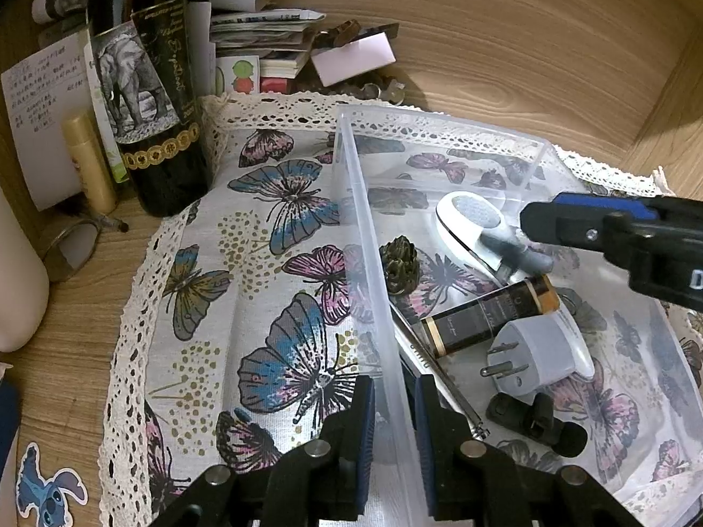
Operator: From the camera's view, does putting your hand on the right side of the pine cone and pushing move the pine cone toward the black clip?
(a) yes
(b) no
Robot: (b) no
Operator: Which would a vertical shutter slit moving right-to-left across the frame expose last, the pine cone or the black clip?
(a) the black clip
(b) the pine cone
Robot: (b) the pine cone
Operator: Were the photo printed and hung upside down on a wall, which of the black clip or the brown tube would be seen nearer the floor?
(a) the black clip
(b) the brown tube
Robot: (b) the brown tube
